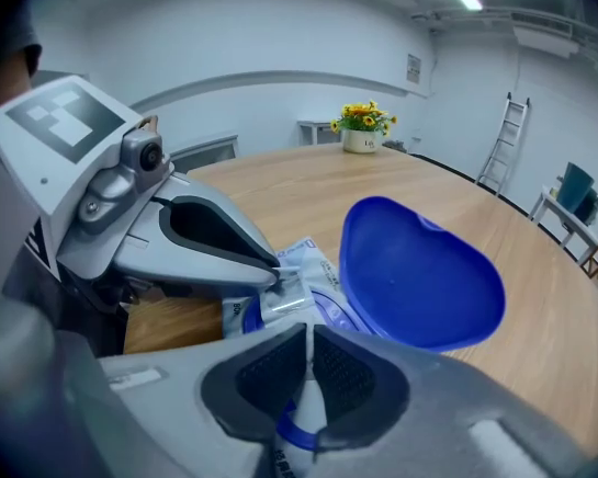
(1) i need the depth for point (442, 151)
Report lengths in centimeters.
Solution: 258.5
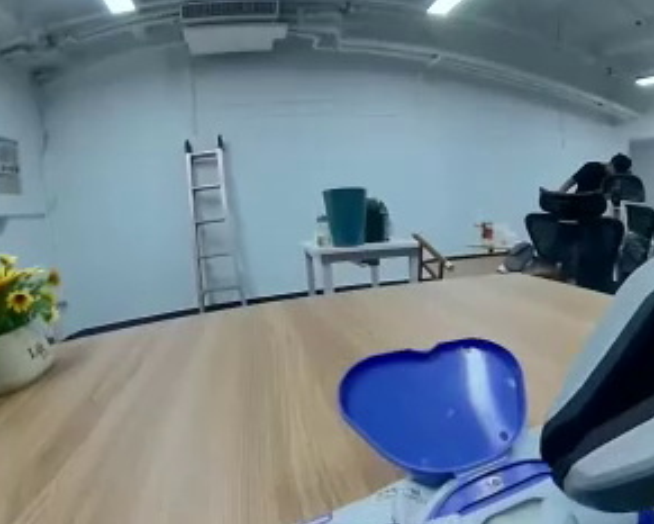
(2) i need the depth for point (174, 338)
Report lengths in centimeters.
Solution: 51.3
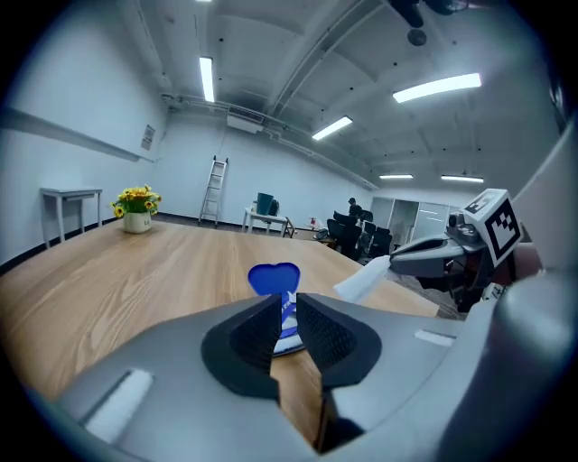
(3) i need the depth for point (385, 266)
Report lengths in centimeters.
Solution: 16.1
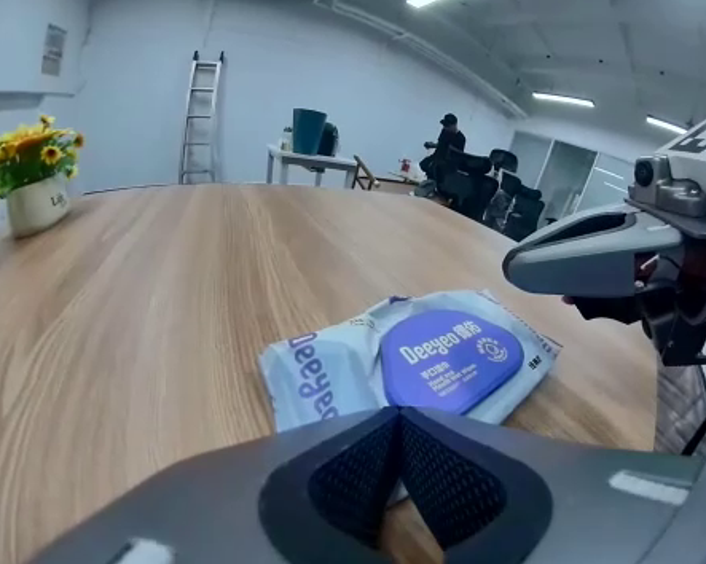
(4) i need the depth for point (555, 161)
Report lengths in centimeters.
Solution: 383.7
